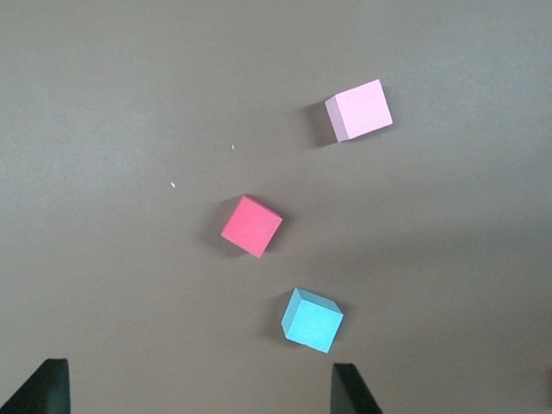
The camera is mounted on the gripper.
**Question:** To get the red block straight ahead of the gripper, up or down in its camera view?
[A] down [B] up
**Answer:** B

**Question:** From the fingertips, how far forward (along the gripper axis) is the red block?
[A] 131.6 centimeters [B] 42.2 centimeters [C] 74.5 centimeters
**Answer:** B

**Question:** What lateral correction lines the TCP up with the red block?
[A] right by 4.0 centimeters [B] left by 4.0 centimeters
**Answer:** A

